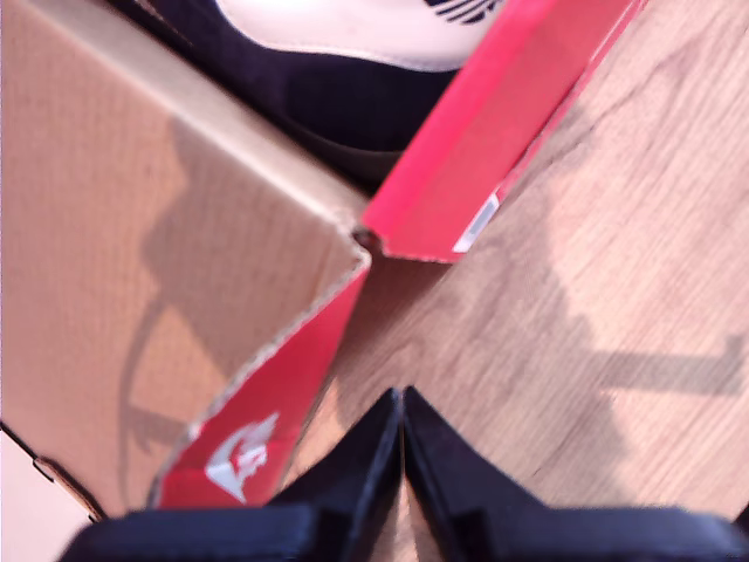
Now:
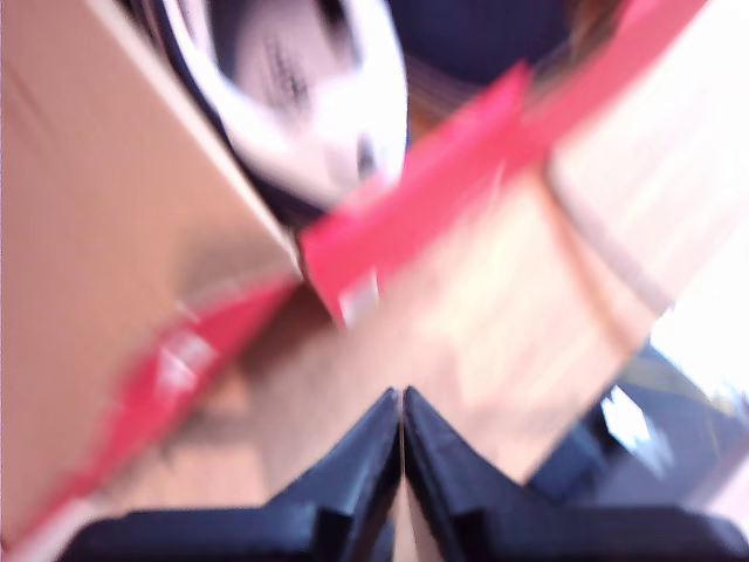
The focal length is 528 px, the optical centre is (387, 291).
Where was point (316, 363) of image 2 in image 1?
[481, 316]
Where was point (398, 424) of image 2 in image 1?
on the gripper
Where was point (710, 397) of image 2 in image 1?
out of view
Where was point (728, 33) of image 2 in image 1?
out of view
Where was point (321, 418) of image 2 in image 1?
[503, 386]
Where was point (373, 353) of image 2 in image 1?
[558, 289]
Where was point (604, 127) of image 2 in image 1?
out of view
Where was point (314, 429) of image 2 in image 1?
[496, 400]
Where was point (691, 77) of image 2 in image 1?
out of view
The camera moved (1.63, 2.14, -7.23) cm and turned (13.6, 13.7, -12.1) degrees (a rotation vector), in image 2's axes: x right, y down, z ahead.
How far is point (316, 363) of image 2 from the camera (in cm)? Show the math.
Match in image 1: (481, 316)
Lens distortion: small
Corrected for the turn = (481, 316) rotated by (-13.6, -13.7, 12.1) degrees = (334, 451)
Shift in y = 451 - 363 = 88 px
Pixels from centre = 451 - 291 = 160 px
Depth = (focal length × move down - pixels from centre × move ahead) / shift = (528 × 2.14 - 160 × (-7.23)) / 88 = (1129.92 - (-1156.8)) / 88 = 2286.72 / 88 = 26.0 cm
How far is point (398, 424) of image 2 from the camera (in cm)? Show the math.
Match in image 1: it moves with the camera, so can't triangulate
Depth ≈ 11.2 cm
